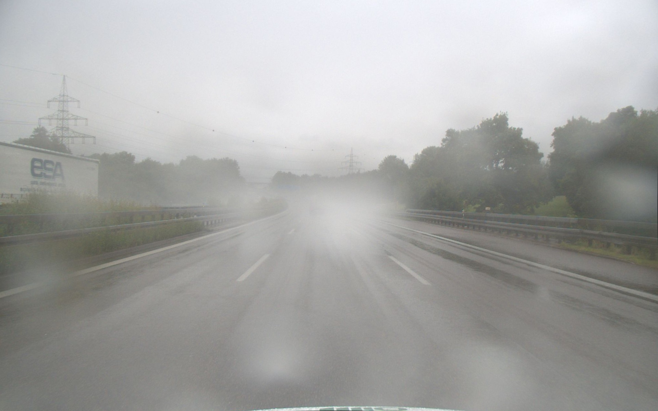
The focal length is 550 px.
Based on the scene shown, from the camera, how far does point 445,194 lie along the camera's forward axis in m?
62.3

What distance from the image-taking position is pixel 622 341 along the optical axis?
6.40 m

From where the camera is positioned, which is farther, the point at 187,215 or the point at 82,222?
the point at 187,215

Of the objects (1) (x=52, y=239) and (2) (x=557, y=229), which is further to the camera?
(2) (x=557, y=229)

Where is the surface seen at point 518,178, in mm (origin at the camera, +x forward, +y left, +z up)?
(52552, -17477, 2159)

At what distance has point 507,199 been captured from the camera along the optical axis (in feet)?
177

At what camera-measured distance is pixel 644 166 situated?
2450 inches

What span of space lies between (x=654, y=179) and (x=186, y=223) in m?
54.6

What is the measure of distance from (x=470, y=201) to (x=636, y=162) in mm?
21346

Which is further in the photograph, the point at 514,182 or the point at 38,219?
the point at 514,182

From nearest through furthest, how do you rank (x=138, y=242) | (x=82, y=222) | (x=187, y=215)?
(x=82, y=222) → (x=138, y=242) → (x=187, y=215)

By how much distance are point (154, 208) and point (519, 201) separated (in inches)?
1444

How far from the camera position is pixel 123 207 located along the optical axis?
20680 millimetres

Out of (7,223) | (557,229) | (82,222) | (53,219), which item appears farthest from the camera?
(557,229)

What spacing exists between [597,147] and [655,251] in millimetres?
46995

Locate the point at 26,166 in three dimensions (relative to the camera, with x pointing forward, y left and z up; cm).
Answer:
(2842, 1580, 174)

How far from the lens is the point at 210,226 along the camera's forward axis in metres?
31.1

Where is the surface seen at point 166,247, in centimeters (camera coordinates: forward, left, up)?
(1881, 573, -148)

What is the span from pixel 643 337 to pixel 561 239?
17.4 metres

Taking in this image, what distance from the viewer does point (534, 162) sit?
53094 mm

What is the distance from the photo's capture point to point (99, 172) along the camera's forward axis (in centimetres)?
3779

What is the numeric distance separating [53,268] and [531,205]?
45185mm

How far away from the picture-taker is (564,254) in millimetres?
19248
